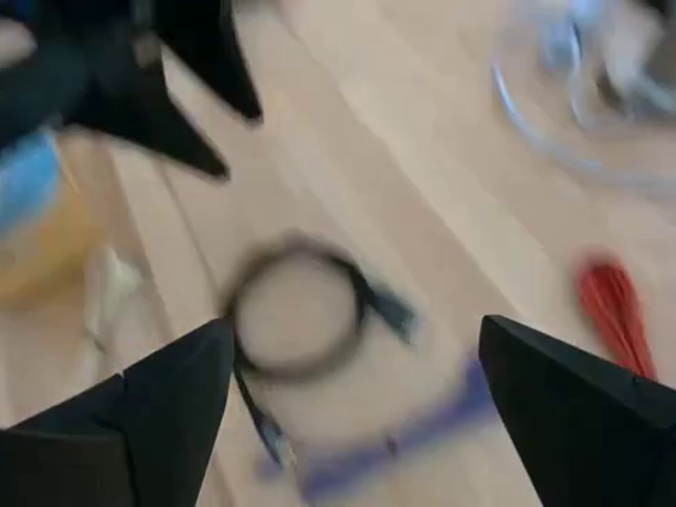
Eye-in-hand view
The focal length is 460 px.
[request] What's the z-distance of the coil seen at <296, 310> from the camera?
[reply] About 35.5 centimeters
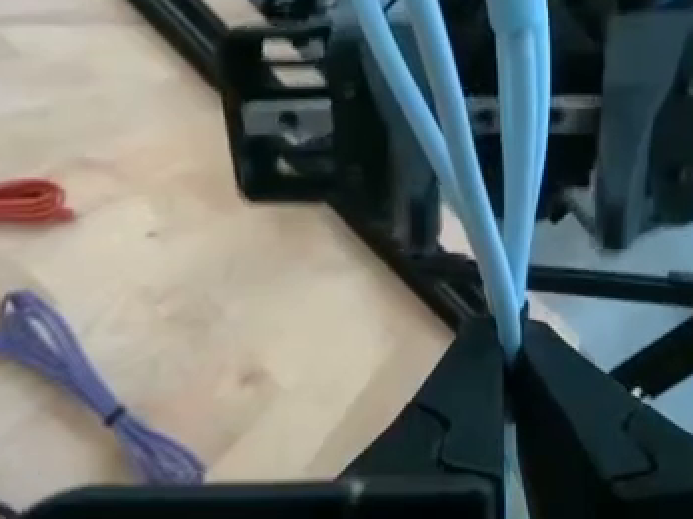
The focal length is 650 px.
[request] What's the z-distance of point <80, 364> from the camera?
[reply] About 39.6 centimeters
